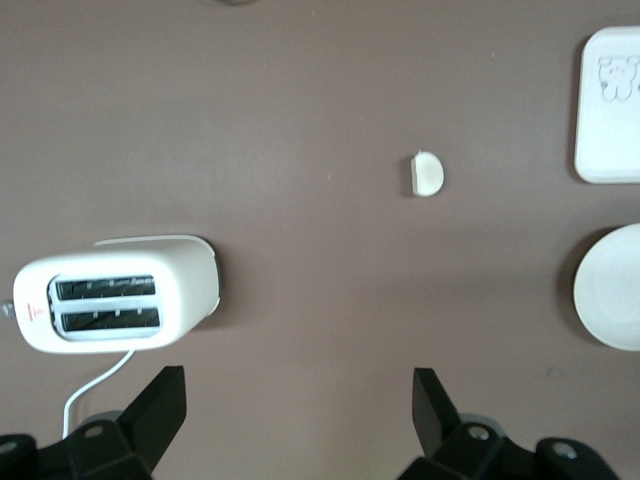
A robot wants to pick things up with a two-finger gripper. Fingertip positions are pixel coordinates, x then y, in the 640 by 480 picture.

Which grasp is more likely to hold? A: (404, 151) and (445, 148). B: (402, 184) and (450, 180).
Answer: B

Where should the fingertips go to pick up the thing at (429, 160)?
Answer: [[406, 175], [446, 172]]

